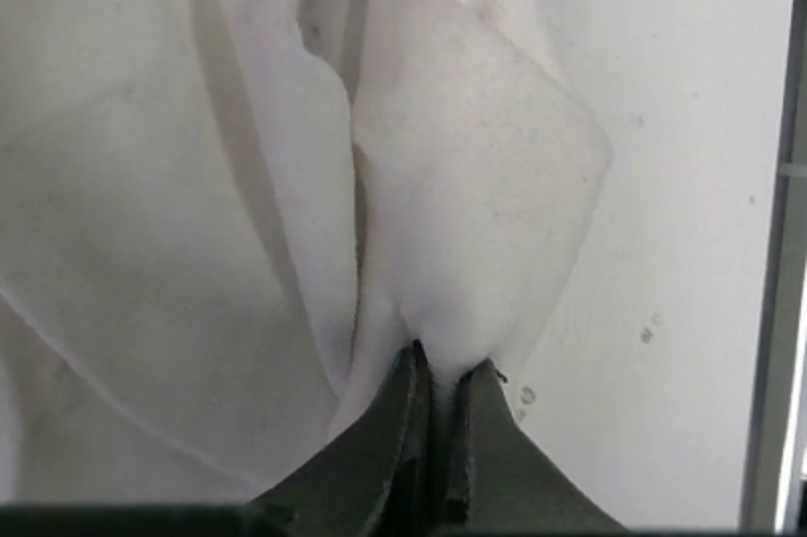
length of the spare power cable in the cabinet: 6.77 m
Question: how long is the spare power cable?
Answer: The spare power cable is 6.77 m long.

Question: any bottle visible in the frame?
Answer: No, there's no bottle in view.

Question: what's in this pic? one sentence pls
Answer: A dark two-fingered gripper is pinching a piece of white fabric over a pale, lightly marked surface.

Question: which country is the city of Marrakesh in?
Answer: Morocco

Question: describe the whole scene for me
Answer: Whitish cloth lies in loose folds across the left and middle of the view, with part of it held between two dark gripper fingers at the bottom. The surface beneath is pale with a few small dark marks. A grey edge strip runs down the right side.

Question: Could you estimate how far the point at 458,172 is from the fingertips of the gripper, in cm? Roughly is fine. Tell me briefly.
Answer: Distance from the fingertips to the point at 458,172: 4 centimetres.

